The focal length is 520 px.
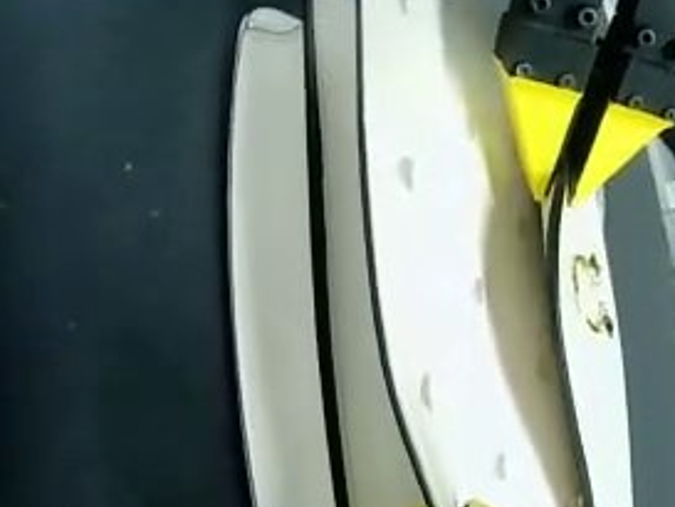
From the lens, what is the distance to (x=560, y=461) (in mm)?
138

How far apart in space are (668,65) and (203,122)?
0.13 meters

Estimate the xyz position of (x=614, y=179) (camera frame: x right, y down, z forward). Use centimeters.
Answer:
(19.4, -5.7, 33.4)

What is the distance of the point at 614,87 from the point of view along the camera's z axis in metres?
0.12

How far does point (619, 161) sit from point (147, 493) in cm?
15.6

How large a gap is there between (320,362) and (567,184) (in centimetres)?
8.8

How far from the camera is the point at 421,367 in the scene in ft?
0.34

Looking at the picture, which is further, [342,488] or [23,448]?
[342,488]

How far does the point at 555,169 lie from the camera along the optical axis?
0.14m

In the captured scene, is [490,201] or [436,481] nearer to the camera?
[436,481]

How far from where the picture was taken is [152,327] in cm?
12.3

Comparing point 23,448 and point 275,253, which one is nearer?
point 23,448

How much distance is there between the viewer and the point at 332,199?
0.15 metres

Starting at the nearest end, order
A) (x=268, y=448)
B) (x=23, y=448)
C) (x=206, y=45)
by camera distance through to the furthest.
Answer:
(x=23, y=448) < (x=268, y=448) < (x=206, y=45)

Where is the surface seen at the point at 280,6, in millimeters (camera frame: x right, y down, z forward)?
(-24, -88, 173)

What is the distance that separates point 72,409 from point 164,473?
27 mm

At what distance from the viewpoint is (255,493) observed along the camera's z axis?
0.402 feet

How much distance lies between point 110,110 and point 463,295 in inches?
4.13

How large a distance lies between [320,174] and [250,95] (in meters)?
0.03

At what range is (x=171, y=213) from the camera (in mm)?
134

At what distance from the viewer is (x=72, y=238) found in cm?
11.6

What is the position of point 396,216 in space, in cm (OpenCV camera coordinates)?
(1.3, -0.8, 11.3)

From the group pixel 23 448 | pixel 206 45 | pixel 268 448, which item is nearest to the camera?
pixel 23 448
